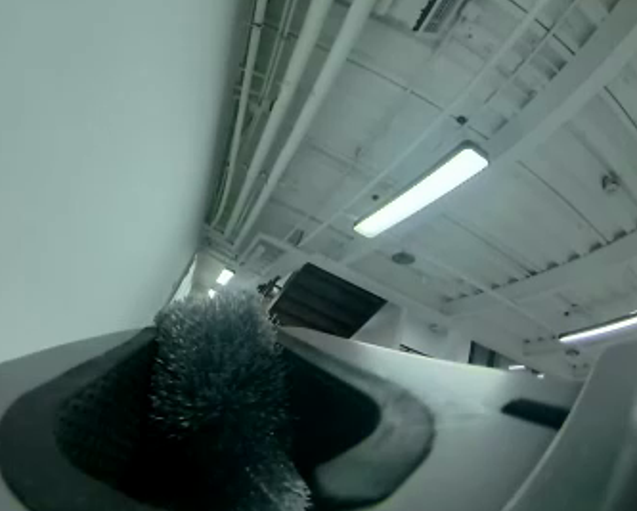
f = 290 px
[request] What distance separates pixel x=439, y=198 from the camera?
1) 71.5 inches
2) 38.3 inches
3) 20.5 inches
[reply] 1) 71.5 inches
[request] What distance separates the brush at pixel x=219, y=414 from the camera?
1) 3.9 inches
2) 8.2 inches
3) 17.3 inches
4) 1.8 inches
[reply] 1) 3.9 inches
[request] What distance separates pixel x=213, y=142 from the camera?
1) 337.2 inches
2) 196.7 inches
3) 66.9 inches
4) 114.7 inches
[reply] 3) 66.9 inches
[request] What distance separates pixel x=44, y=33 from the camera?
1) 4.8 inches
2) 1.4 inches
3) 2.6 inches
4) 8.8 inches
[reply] 4) 8.8 inches
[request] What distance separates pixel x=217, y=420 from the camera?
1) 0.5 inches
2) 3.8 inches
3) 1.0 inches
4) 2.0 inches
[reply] 2) 3.8 inches
